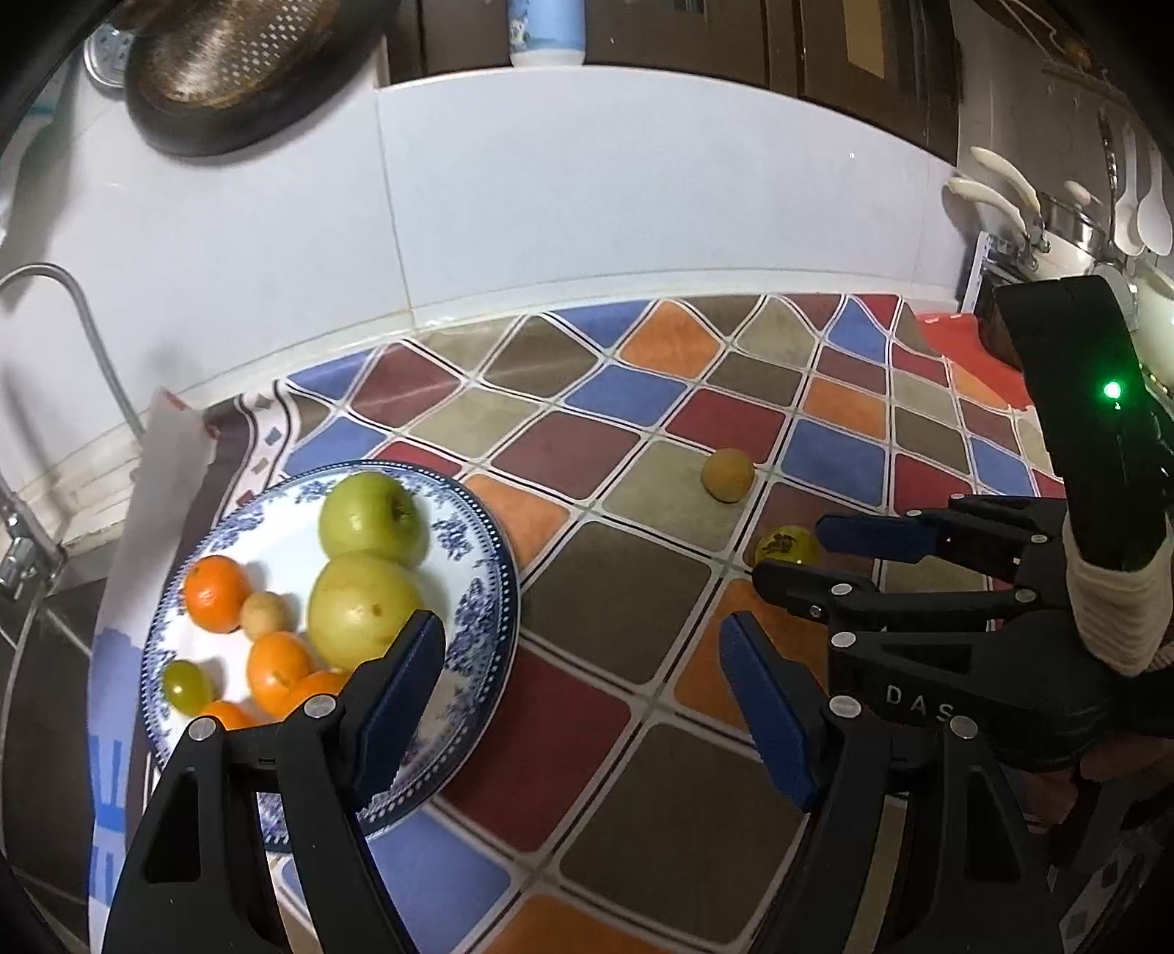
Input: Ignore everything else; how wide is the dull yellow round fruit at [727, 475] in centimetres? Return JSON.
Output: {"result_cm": 2.7}
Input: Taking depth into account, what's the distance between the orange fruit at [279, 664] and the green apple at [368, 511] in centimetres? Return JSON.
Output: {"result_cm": 7.6}
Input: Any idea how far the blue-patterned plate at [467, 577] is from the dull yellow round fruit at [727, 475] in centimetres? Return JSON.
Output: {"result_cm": 13.6}
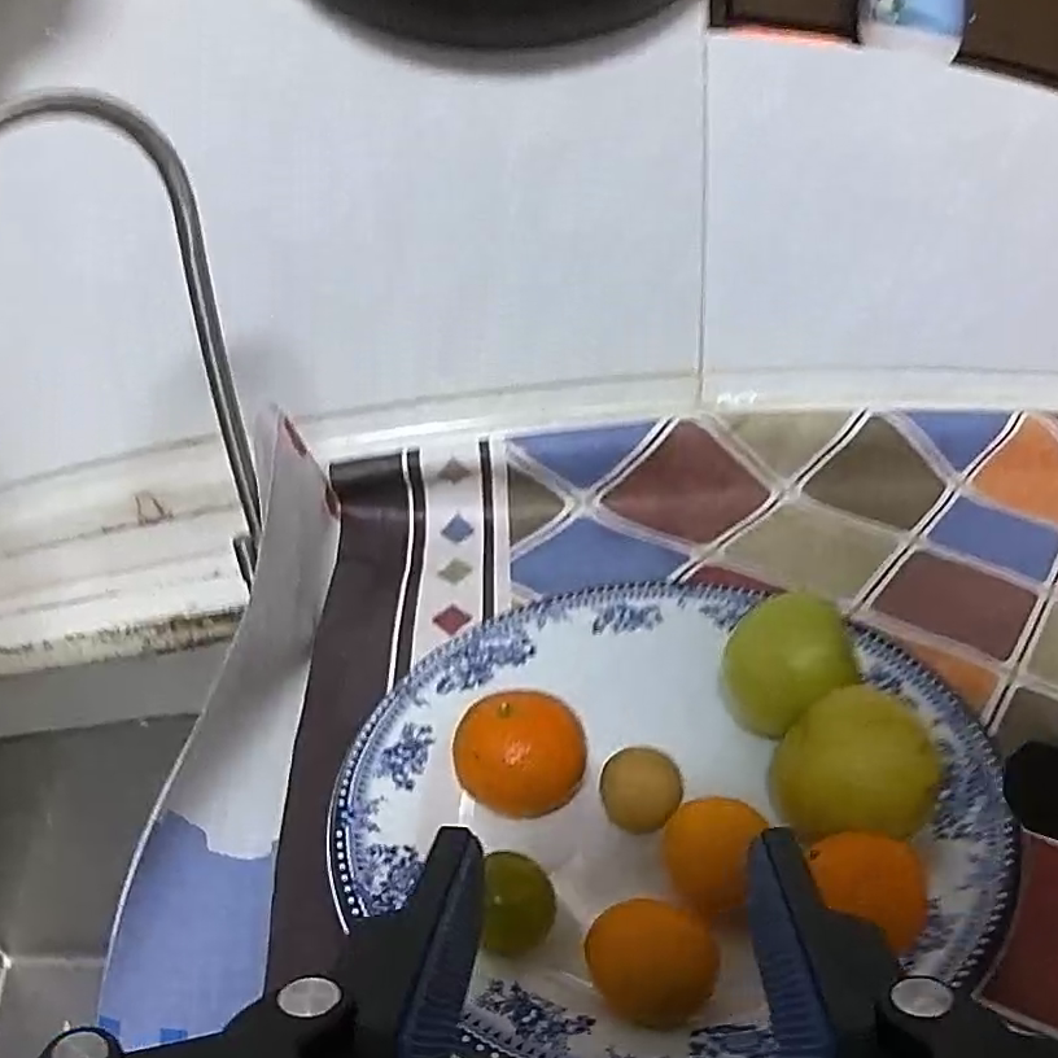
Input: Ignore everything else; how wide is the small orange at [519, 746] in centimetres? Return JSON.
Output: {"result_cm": 4.1}
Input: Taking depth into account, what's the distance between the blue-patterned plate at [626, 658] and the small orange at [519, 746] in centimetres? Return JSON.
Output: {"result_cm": 8.3}
